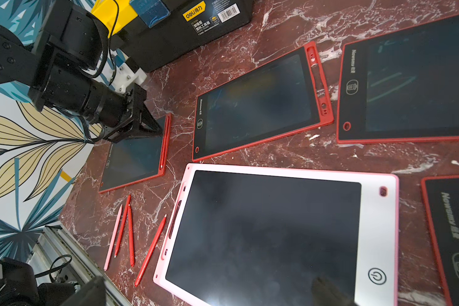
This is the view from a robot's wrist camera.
Between the pink-and-white tablet at x=266, y=228 and the red tablet at x=270, y=103, what's closest to the camera? Return JSON.
Answer:
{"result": "pink-and-white tablet"}
Along its longest axis, how long is the red tablet at x=270, y=103 (cm)? Return JSON.
Answer:
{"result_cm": 22.4}
Q: distance between the pink-and-white tablet at x=266, y=228 and the red stylus at x=153, y=244 (cm)? Return JSON.
Answer:
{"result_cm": 19.6}
